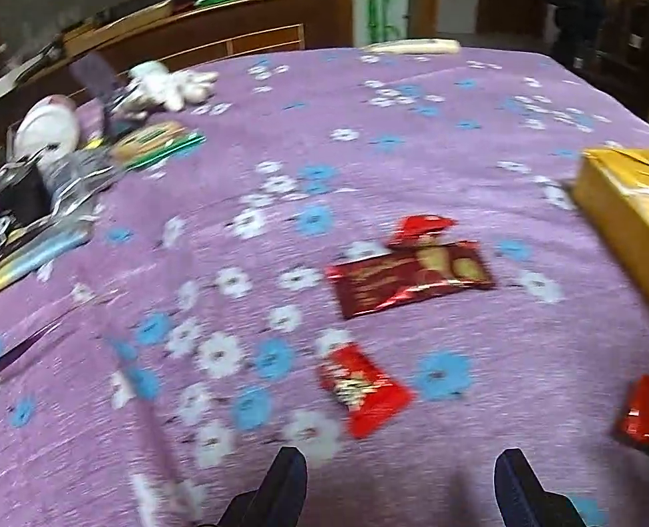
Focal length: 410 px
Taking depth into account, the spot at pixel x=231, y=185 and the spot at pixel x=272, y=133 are 9.5 cm apart.
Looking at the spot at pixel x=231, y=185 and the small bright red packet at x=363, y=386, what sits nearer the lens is the small bright red packet at x=363, y=386.
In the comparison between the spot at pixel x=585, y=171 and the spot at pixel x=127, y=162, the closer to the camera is the spot at pixel x=585, y=171.
